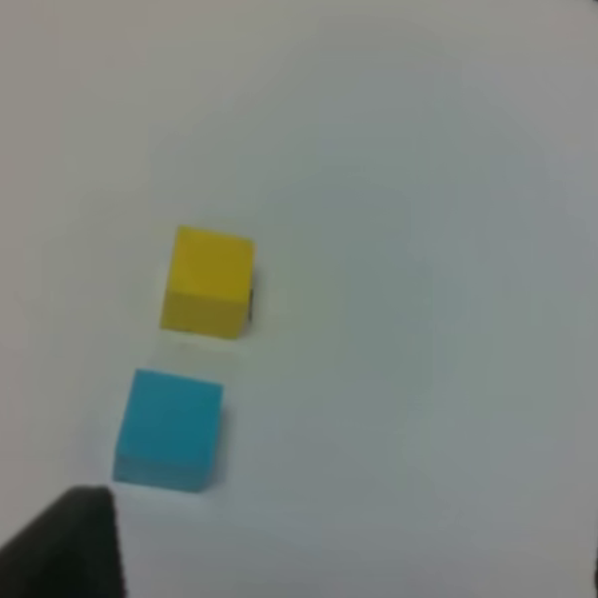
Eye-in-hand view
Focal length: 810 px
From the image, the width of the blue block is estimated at 4.0 cm.
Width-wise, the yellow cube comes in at 3.9 cm.
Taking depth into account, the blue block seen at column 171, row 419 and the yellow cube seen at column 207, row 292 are 6.6 cm apart.
